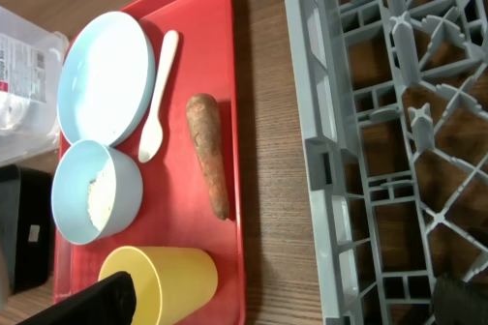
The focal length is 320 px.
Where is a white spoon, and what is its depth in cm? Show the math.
Location: (152, 131)
Endpoints: (147, 161), (169, 31)
Apparent span = sqrt((169 - 147)^2 + (161 - 31)^2) = 132 px
Physical span: about 15.4 cm
Distance from the camera = focal length * physical span / apparent span = 320 * 15.4 / 132 = 37.3 cm
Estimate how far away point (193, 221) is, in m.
0.331
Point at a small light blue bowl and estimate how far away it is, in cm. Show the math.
Location: (85, 159)
Endpoints: (76, 243), (113, 149)
Apparent span = sqrt((113 - 76)^2 + (243 - 149)^2) = 101 px
Physical span: about 11.6 cm
Distance from the camera = focal length * physical span / apparent span = 320 * 11.6 / 101 = 36.8 cm
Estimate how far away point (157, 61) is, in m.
0.381
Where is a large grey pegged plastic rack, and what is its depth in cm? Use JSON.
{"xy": [320, 18], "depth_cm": 21.8}
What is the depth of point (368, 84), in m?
0.263
